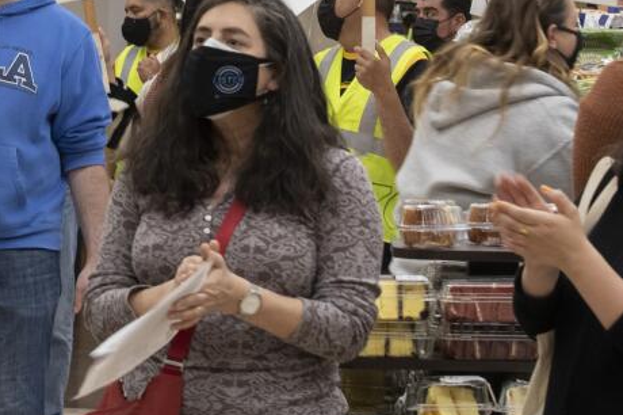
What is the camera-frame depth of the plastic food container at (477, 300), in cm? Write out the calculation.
Edge pixels: (437, 303), (513, 303)
Physical span across the view ≈ 20.5 cm
Span in the image = 513 - 437 = 76 px
Focal length ≈ 2020 px
Depth = focal length × physical span / span in the image = 2020 × 20.5 / 76 = 544.9 cm
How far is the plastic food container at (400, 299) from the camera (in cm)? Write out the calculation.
Edge pixels: (377, 299), (430, 298)
Physical span across the view ≈ 14.2 cm
Span in the image = √((430 - 377)² + (299 - 298)²) = 53 px
Depth = focal length × physical span / span in the image = 2020 × 14.2 / 53 = 541.2 cm
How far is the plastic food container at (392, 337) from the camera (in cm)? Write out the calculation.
Edge pixels: (367, 339), (432, 339)
Physical span across the view ≈ 17.4 cm
Span in the image = 432 - 367 = 65 px
Depth = focal length × physical span / span in the image = 2020 × 17.4 / 65 = 540.7 cm
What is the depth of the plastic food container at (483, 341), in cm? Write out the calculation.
Edge pixels: (433, 343), (534, 344)
Physical span across the view ≈ 27.2 cm
Span in the image = √((534 - 433)² + (344 - 343)²) = 101 px
Depth = focal length × physical span / span in the image = 2020 × 27.2 / 101 = 544.0 cm
